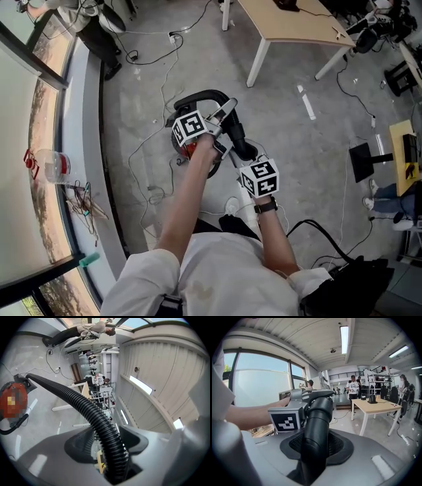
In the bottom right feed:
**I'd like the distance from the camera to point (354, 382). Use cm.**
167.1

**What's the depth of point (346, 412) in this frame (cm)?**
209.9

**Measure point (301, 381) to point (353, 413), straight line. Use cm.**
236.8

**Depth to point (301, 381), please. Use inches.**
81.4

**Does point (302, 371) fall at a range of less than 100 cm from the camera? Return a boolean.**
False

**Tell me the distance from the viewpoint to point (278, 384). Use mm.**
1180

